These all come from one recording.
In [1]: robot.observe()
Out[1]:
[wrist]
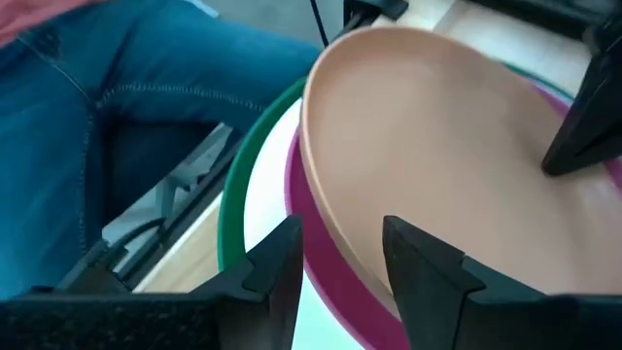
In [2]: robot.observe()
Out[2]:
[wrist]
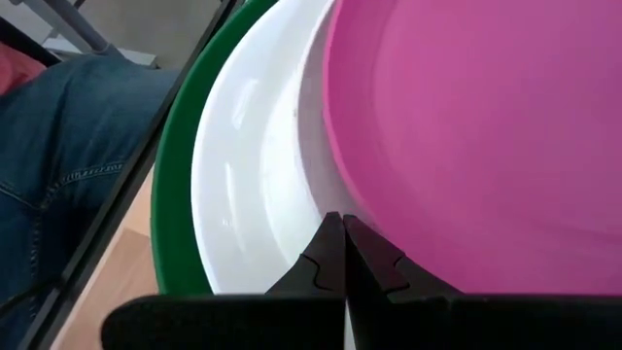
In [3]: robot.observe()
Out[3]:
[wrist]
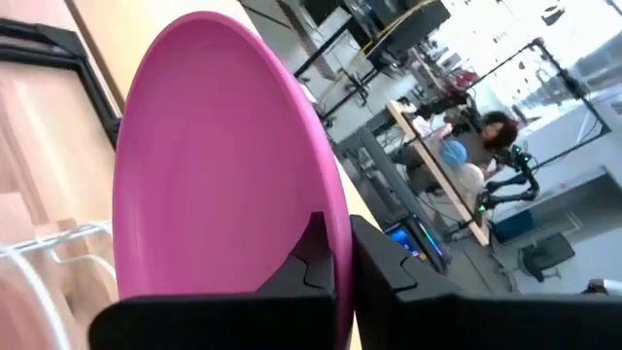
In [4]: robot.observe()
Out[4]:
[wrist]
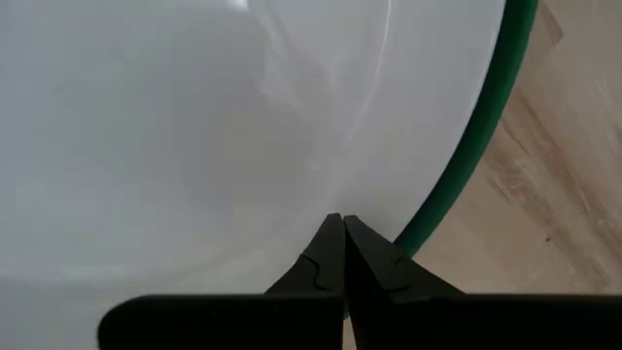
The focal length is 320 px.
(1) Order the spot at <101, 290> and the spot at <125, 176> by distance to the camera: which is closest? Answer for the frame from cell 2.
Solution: Closer: the spot at <101, 290>
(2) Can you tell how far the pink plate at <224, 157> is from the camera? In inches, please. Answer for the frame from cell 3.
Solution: It's roughly 6.0in from the lens.
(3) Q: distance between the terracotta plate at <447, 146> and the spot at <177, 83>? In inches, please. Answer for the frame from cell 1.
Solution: Close to 18.6in.
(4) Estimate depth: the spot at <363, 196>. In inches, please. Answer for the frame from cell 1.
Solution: Close to 6.1in.
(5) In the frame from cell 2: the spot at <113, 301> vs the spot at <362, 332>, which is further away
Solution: Looks like the spot at <113, 301>.
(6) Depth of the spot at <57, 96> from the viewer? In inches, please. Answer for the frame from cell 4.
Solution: Around 4.4in.
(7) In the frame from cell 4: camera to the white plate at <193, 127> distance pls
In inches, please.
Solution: Maybe 4.9in.
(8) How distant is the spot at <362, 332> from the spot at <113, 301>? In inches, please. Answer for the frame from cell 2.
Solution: Close to 5.7in.
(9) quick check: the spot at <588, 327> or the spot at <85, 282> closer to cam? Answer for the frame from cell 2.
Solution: It's the spot at <588, 327>.
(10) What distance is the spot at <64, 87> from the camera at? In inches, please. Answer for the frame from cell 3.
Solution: Approximately 20.8in.
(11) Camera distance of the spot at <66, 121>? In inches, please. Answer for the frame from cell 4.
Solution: Around 4.6in.
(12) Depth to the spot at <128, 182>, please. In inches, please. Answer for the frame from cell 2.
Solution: 7.6in or so.
